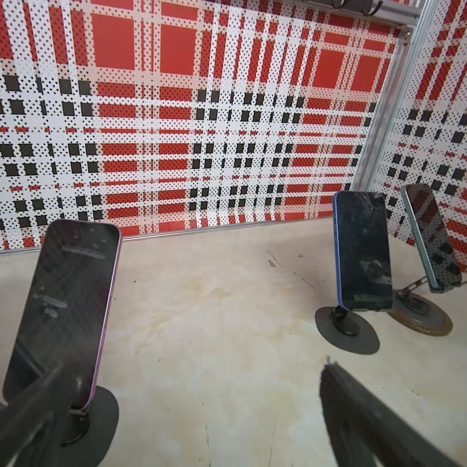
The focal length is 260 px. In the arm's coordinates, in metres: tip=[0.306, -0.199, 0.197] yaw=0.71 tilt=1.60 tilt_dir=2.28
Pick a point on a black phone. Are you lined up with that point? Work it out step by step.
Black phone: at (359, 211)
Where the gripper would land if lowered vertically: below the picture
Error right in the picture ≈ 0.226 m
Error up in the picture ≈ 0.265 m
Picture right, in the arm's axes = (cos(yaw), sin(yaw)) = (cos(0.71), sin(0.71)) = (0.758, 0.652)
Picture up, in the arm's axes = (-sin(yaw), cos(yaw)) = (-0.652, 0.758)
Move = error right × picture right + error up × picture up = 0.226 × (0.758, 0.652) + 0.265 × (-0.652, 0.758) = (-0.001, 0.348) m
Goal = tip + move = (0.306, -0.199) + (-0.001, 0.348) = (0.305, 0.149) m
Length of the move = √((-0.001)² + 0.348²) = 0.348 m
Lined up (within 0.02 m)? 0.348 ≥ 0.02, so no
